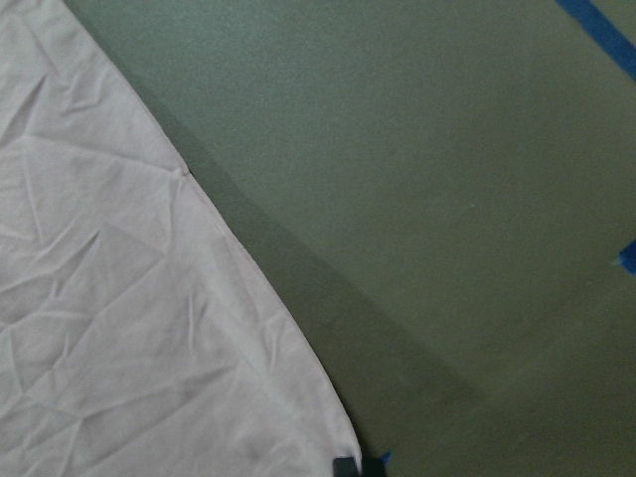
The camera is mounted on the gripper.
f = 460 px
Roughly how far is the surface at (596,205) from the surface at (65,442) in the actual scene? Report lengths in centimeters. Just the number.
23.8

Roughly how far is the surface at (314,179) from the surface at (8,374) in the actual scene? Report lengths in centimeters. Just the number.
15.3

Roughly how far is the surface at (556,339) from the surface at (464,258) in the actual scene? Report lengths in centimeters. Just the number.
4.7

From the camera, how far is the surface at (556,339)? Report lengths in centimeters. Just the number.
18.0

